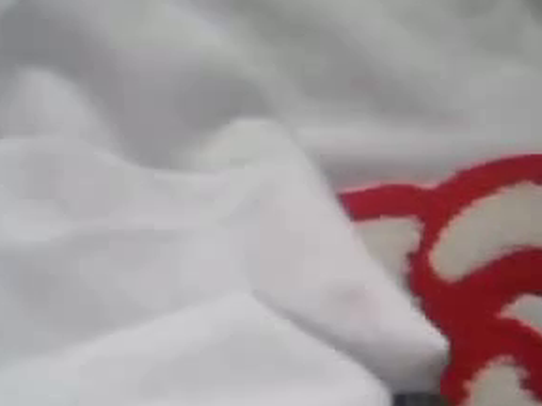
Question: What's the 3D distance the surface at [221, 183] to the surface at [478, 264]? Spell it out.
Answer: Sixty-two millimetres

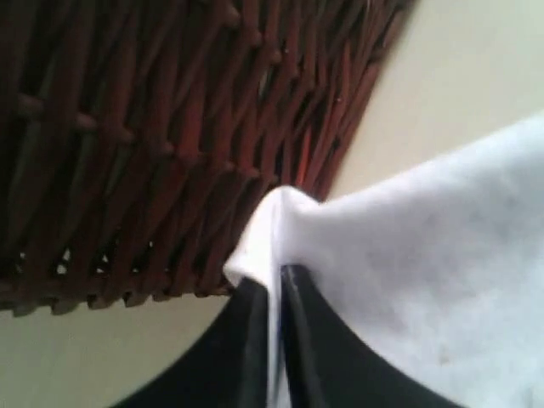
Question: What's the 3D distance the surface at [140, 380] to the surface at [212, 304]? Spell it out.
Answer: Seventy-two millimetres

